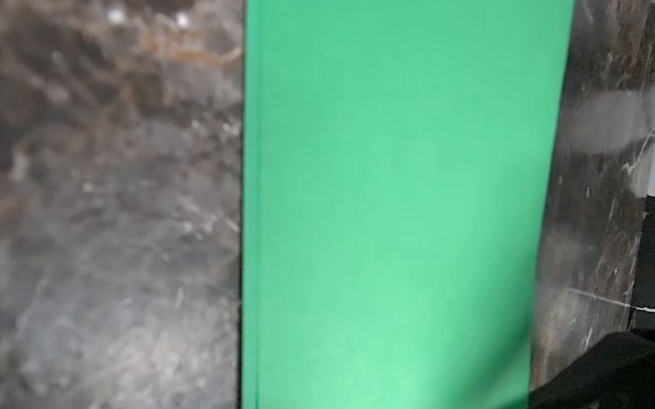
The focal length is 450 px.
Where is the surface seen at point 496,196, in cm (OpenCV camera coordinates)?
(4.6, -0.2, 12.3)

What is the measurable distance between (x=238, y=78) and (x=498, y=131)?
3.10 inches

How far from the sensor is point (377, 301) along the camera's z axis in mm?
91

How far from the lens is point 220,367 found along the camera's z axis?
0.214 ft

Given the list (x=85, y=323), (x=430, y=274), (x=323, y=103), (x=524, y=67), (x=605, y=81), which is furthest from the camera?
(x=605, y=81)

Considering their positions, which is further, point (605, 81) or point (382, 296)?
point (605, 81)

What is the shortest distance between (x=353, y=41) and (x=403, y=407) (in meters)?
0.074

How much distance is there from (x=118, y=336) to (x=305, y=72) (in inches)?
1.79

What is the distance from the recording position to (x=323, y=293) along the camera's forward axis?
0.080 metres

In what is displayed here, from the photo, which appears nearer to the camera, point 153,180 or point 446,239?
point 153,180

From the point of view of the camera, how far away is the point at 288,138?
0.238ft

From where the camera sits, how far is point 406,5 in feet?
0.290

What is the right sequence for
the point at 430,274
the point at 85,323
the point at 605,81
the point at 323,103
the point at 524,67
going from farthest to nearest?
the point at 605,81 > the point at 524,67 > the point at 430,274 > the point at 323,103 > the point at 85,323

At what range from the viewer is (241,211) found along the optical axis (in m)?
0.067

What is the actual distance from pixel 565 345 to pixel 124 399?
26.5cm

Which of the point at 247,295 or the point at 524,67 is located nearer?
the point at 247,295

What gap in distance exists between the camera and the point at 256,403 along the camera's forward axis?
0.071 m

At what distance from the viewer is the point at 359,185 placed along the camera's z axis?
0.084 m

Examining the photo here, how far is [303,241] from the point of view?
76mm

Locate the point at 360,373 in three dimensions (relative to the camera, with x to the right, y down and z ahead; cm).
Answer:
(0.7, 3.2, 8.9)

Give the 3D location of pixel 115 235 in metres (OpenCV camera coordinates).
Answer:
(-0.026, 0.004, 0.055)
